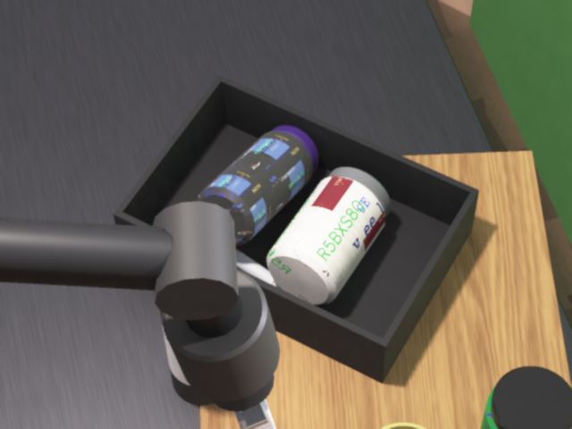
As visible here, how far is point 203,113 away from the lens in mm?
1468

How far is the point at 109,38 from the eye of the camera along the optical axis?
1.61 metres

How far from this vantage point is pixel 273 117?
4.838 ft

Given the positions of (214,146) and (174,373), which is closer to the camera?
(174,373)

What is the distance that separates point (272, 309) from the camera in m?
1.36

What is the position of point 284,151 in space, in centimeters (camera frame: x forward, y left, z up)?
(142.1, 0.1, 6.3)

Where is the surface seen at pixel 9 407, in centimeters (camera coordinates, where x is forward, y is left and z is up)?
(135.4, 26.5, -18.4)

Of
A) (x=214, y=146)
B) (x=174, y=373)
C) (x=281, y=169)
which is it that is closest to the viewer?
(x=174, y=373)

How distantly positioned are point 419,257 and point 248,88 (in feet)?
0.82

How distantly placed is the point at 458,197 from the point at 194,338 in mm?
522

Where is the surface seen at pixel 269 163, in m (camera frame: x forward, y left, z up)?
(1.402, 0.016, 0.051)

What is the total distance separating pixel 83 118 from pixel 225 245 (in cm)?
68.7

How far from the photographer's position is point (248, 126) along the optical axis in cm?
151.4

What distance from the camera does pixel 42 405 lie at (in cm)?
135.5

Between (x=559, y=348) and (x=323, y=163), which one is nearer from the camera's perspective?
(x=559, y=348)

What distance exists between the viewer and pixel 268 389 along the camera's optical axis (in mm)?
1027

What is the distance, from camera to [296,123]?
1.46 m

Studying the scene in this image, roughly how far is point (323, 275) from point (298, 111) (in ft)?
0.65

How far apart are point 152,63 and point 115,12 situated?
88mm

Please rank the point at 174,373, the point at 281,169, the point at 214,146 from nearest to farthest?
the point at 174,373 → the point at 281,169 → the point at 214,146

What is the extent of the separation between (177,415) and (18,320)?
0.19 m

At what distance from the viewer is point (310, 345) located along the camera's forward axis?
4.527 feet
